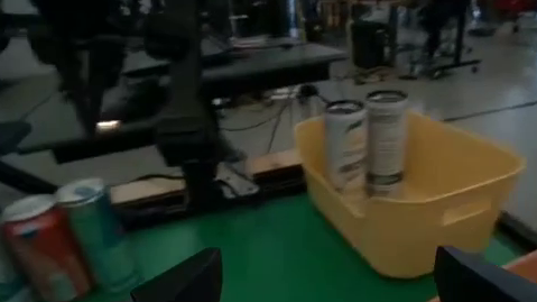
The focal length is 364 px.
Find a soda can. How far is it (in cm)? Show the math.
Position in the image: (375, 138)
Opposite edges: (388, 90), (388, 188)
Apparent size = 188 - 90 = 98 px
Actual size ≈ 13.7 cm
Depth = focal length · actual size / apparent size = 364 · 13.7 / 98 = 50.9 cm
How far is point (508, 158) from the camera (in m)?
0.40
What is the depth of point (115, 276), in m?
0.43
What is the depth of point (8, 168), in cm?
47.4
